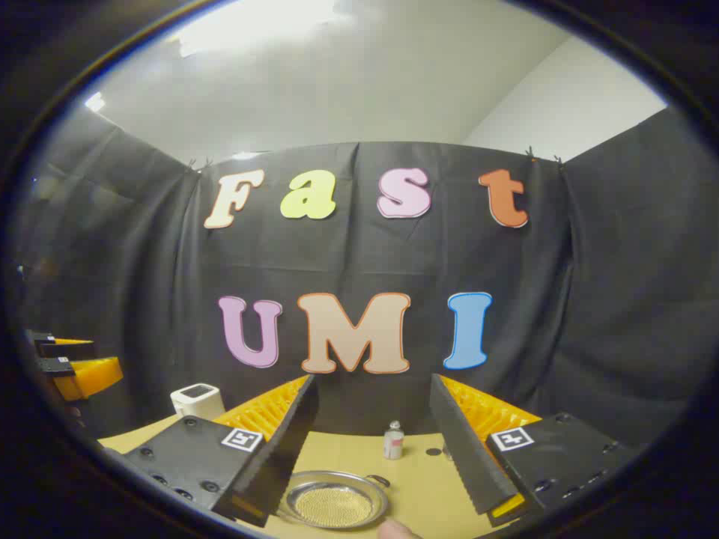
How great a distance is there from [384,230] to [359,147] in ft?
1.579

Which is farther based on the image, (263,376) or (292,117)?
(292,117)

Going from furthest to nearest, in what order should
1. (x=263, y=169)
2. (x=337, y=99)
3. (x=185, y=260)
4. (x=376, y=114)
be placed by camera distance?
(x=376, y=114) > (x=337, y=99) > (x=263, y=169) > (x=185, y=260)

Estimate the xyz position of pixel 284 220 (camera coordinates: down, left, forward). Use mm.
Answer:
(-211, 284, 865)

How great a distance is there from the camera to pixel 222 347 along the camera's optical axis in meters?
0.759

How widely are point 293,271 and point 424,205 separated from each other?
53.9cm

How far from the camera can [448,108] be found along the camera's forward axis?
1900 millimetres

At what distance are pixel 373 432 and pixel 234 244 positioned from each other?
949mm

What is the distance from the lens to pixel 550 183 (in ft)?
2.585

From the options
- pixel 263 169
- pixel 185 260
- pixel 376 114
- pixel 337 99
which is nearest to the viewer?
pixel 185 260

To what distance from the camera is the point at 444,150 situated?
895 millimetres

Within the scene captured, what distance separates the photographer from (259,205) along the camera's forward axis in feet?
2.824

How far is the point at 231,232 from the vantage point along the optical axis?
2.684 ft

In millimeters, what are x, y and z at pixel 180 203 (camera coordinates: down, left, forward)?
(-358, 865, 869)

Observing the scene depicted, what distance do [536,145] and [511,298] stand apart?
1354 mm

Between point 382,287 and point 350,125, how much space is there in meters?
2.309

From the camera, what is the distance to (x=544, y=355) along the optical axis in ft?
2.144

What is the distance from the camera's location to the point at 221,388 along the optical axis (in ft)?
2.393

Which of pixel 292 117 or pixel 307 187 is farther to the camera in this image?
pixel 292 117

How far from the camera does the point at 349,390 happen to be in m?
0.724

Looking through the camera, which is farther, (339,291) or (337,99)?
(337,99)

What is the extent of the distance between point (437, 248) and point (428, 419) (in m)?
0.704

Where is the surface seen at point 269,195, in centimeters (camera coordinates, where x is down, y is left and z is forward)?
(-33.4, 36.2, 87.5)
